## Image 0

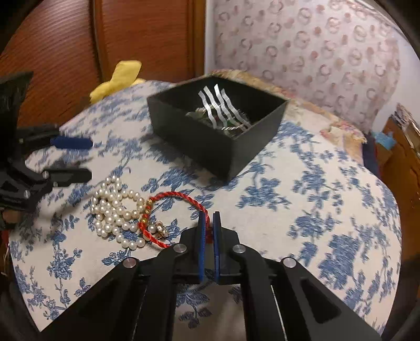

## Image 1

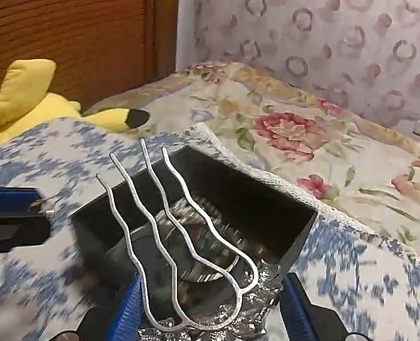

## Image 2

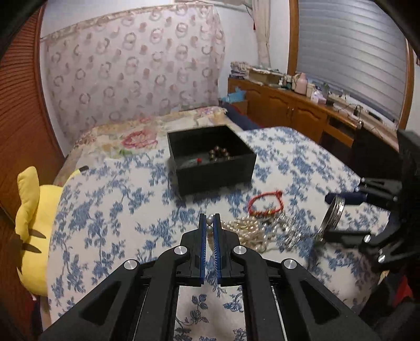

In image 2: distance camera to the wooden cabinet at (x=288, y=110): 1355 mm
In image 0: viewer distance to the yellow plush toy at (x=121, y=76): 461 mm
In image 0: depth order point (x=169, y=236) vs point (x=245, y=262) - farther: Point (x=169, y=236)
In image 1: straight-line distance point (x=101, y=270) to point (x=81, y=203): 109 mm
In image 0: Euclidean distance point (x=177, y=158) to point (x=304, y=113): 1034 mm
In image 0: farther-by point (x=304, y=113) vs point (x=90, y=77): 325 mm
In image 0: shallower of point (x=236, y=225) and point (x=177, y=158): Point (x=236, y=225)
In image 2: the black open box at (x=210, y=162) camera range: 229 mm
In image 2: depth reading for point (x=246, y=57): 1876 mm
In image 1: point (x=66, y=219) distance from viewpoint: 271 mm
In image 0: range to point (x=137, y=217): 131 mm
